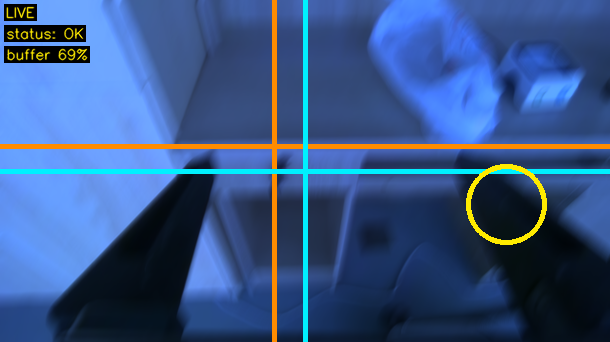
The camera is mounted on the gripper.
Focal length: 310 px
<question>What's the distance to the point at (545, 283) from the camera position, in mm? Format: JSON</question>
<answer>{"result_mm": 82}</answer>
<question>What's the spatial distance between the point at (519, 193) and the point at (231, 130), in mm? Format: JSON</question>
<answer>{"result_mm": 447}</answer>
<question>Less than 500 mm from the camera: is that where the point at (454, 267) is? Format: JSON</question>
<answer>{"result": false}</answer>
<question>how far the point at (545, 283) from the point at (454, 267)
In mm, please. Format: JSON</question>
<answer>{"result_mm": 1071}</answer>
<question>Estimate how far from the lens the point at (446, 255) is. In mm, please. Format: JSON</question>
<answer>{"result_mm": 1049}</answer>
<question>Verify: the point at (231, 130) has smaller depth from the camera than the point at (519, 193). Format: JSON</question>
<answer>{"result": false}</answer>
